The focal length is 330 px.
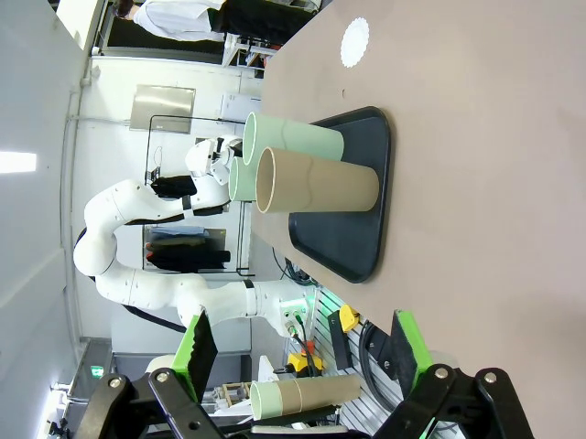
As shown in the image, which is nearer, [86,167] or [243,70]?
[86,167]

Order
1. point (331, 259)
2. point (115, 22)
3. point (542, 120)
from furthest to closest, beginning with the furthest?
point (115, 22) → point (331, 259) → point (542, 120)

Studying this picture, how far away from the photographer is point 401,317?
5.13 inches

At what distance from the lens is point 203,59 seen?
3996 mm

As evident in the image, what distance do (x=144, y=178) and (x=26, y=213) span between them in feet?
5.645

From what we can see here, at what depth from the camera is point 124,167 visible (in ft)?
12.500

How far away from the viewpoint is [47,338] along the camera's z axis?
2.809m

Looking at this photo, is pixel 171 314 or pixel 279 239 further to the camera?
pixel 171 314

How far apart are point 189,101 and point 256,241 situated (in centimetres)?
203.9

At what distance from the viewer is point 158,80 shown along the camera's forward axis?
12.396ft

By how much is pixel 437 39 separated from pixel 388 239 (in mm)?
270

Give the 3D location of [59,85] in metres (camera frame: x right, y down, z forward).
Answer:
(-2.539, -1.568, 2.718)

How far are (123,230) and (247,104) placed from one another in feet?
7.565

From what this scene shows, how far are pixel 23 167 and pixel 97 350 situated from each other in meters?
3.005

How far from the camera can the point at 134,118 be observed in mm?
3745

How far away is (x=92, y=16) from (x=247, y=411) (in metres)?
4.530

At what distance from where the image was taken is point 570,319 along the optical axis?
7.56 inches

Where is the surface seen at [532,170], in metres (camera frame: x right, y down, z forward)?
(0.209, -0.052, 0.235)

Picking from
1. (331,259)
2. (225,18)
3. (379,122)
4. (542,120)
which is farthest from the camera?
(225,18)

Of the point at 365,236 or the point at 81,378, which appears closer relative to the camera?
the point at 365,236

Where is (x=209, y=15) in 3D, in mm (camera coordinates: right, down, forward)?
(-590, -1497, 1923)

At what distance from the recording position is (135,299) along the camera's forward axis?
2.803 ft

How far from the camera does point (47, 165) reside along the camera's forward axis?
2.792 meters
